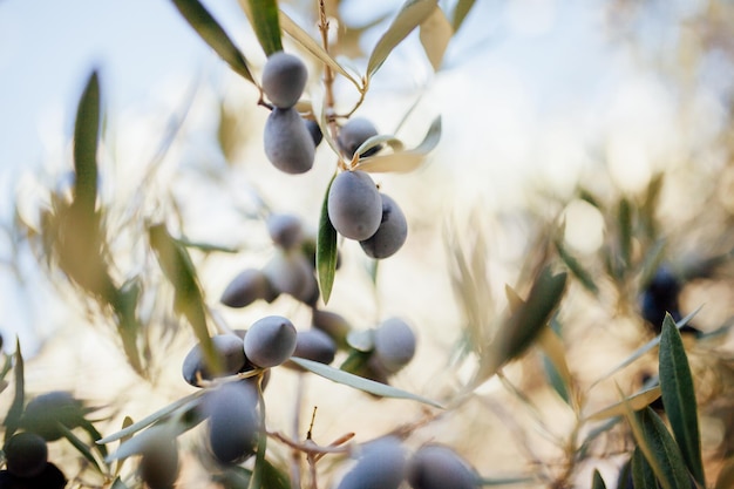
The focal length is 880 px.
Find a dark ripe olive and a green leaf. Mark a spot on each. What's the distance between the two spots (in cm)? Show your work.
Dark ripe olive: pixel (232, 421), depth ≈ 25.4 cm
Green leaf: pixel (680, 398), depth ≈ 26.1 cm
Difference across the image ≈ 13.2 cm
Depth difference = 26.1 − 25.4 = 0.7 cm
Straight-line distance = √(difference across the image² + depth difference²) = √(13.2² + 0.7²) = 13.2 cm
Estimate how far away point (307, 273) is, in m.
0.340
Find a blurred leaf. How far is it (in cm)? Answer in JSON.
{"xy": [359, 381], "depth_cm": 26.2}
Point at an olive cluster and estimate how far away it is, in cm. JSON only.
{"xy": [365, 199], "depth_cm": 26.0}
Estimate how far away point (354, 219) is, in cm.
25.9
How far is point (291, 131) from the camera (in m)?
0.276
